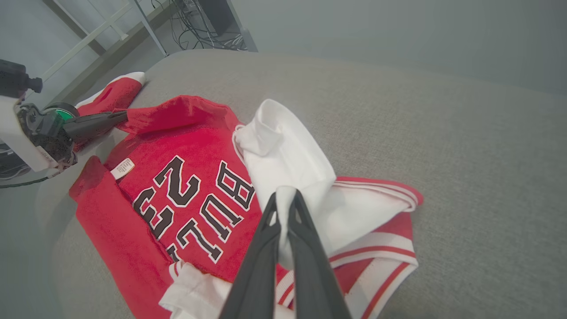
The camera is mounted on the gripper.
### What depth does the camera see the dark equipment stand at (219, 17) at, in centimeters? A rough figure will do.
124 centimeters.

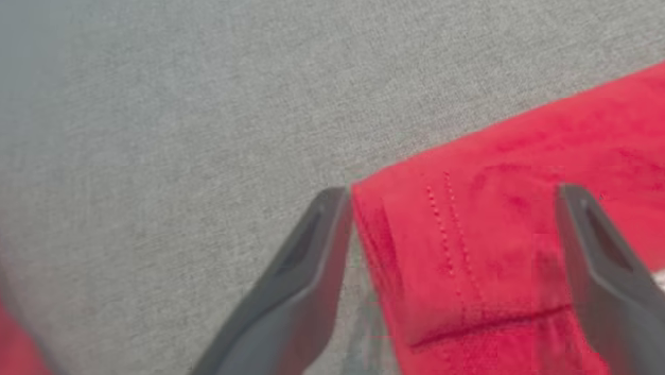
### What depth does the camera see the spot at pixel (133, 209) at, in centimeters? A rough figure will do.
19 centimeters.

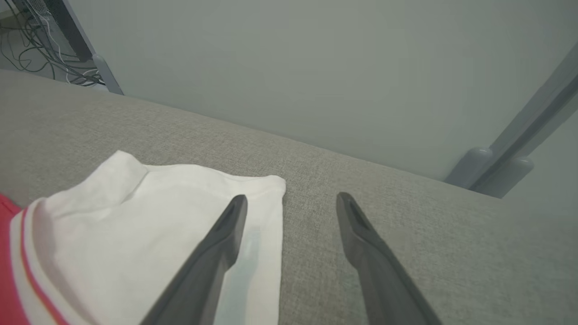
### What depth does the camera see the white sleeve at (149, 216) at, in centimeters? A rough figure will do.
14 centimeters.

